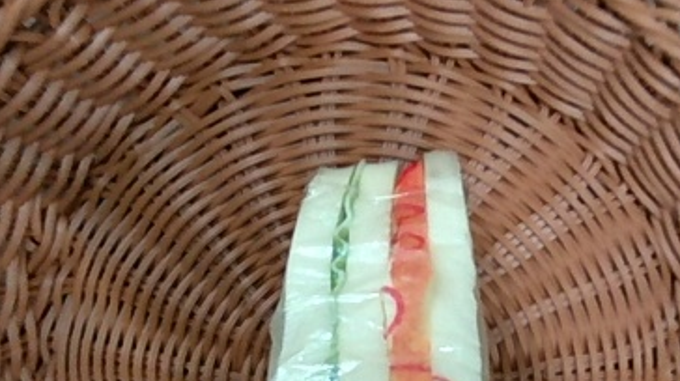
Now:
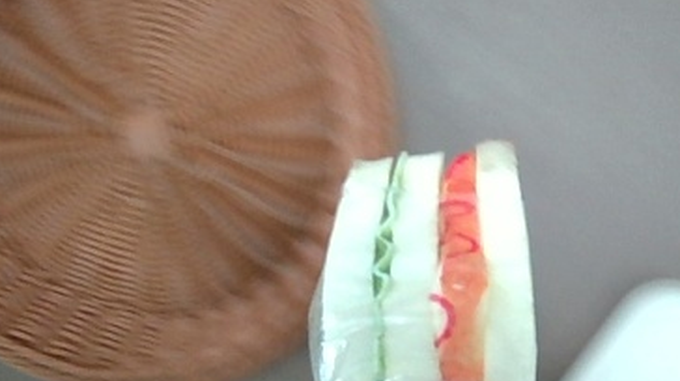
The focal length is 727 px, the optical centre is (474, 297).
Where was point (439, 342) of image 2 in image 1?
moved
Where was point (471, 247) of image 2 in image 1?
moved
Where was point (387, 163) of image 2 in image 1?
moved
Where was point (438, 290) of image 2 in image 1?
moved
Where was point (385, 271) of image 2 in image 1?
moved
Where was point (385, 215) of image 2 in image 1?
moved
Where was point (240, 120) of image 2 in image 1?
out of view
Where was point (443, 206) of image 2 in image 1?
moved
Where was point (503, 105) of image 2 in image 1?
out of view
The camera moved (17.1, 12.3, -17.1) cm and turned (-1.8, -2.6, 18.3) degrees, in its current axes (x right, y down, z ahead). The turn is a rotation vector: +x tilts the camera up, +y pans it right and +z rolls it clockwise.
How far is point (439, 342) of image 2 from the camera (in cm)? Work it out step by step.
In image 1: it moved, so can't triangulate
Depth by eye ≈ 14.1 cm
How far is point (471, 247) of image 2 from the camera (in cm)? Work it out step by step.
In image 1: it moved, so can't triangulate
Depth by eye ≈ 15.2 cm
